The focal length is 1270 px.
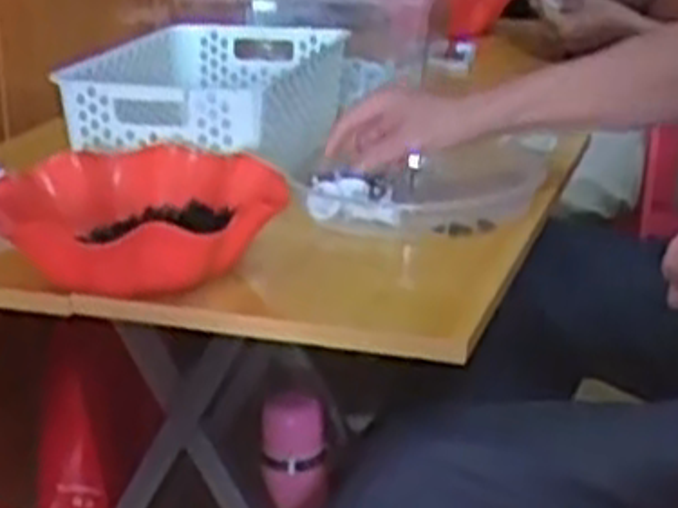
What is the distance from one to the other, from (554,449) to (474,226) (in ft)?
0.71

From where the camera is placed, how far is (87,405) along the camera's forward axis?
1.46 metres

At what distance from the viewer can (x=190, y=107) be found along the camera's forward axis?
105.7 centimetres

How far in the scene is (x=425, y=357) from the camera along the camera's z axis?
2.846ft

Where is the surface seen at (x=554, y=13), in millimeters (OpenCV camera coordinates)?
(271, -303, 1592)

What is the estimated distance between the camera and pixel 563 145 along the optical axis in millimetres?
1218

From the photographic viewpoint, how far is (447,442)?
3.063ft

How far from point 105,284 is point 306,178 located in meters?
0.28

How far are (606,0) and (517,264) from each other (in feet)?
1.93

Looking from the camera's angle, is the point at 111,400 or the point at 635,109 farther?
the point at 111,400

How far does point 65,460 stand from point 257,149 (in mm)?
616

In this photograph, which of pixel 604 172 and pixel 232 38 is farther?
pixel 604 172

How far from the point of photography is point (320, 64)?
4.368 feet

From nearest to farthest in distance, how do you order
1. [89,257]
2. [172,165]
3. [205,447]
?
[89,257] → [172,165] → [205,447]

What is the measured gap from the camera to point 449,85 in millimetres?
1686

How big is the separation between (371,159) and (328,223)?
0.11 metres

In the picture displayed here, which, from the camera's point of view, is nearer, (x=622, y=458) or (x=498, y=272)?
(x=622, y=458)

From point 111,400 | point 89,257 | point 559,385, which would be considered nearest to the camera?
point 89,257

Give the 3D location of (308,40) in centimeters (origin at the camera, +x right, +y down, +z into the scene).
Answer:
(-3.2, -22.1, 130.7)

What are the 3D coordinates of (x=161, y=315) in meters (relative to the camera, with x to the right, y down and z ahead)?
(-0.128, 0.044, 0.917)

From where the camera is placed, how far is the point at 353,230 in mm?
1061

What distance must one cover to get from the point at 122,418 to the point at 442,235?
1.900ft

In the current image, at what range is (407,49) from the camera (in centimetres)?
152.3
